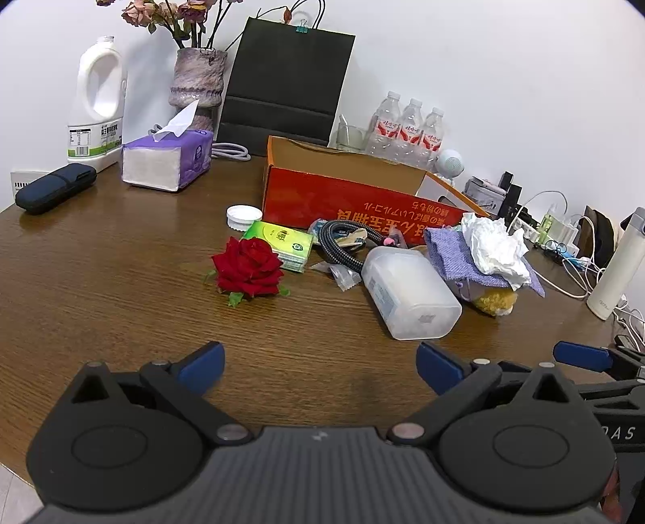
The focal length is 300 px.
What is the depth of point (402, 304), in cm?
22.5
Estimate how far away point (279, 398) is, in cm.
17.2
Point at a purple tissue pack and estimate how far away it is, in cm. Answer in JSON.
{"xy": [166, 164], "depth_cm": 35.2}
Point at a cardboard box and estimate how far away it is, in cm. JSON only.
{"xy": [310, 182], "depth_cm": 33.0}
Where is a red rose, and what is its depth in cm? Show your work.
Position in the image: (247, 268)
Edges: (215, 266), (279, 268)
Size in the image = sqrt((279 - 215)**2 + (268 - 266)**2) = 64 px
Real size ~ 5.1 cm
Depth = focal length * real size / size in the image = 300 * 5.1 / 64 = 23.9 cm
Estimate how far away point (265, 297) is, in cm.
24.7
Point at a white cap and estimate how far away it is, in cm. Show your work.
Position in the image: (240, 217)
Edges: (227, 218), (261, 218)
Size in the image = 261 - 227 = 34 px
Real size ~ 3.9 cm
Depth = focal length * real size / size in the image = 300 * 3.9 / 34 = 34.4 cm
